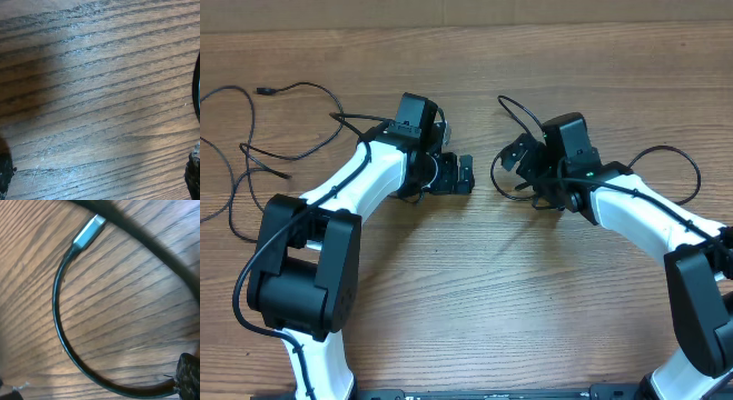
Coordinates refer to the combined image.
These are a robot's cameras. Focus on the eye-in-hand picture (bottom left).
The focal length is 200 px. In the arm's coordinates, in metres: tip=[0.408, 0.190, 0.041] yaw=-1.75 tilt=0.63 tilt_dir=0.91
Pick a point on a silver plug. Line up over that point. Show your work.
Silver plug: pixel (88, 232)
Where the gripper would land: (122, 332)
Gap right in the image ≈ -0.024 m
Gap up in the image ≈ 0.068 m
Image right, in the arm's axes = (cos(yaw), sin(yaw)) = (cos(-1.75), sin(-1.75)) = (-0.178, -0.984)
Image up, in the arm's axes = (-sin(yaw), cos(yaw)) = (0.984, -0.178)
Move = gap right * image right + gap up * image up = -0.024 * (-0.178, -0.984) + 0.068 * (0.984, -0.178) = (0.071, 0.012) m
New position = tip + move = (0.408, 0.190) + (0.071, 0.012) = (0.479, 0.202) m
Length of the move = sqrt(0.071^2 + 0.012^2) = 0.072 m
Lined up before moving (within 0.02 m)? 0.072 >= 0.02, so no
